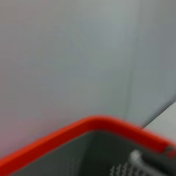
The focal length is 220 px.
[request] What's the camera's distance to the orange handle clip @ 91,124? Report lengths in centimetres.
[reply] approximately 37.4 centimetres
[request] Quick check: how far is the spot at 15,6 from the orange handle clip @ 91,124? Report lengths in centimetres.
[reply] approximately 21.4 centimetres
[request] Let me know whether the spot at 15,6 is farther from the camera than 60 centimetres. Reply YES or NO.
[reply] NO
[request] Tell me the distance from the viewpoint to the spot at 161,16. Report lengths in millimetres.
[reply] approximately 541 millimetres
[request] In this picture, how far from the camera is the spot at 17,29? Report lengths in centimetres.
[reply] approximately 26.3 centimetres
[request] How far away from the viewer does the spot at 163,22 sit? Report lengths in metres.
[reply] approximately 0.557 metres
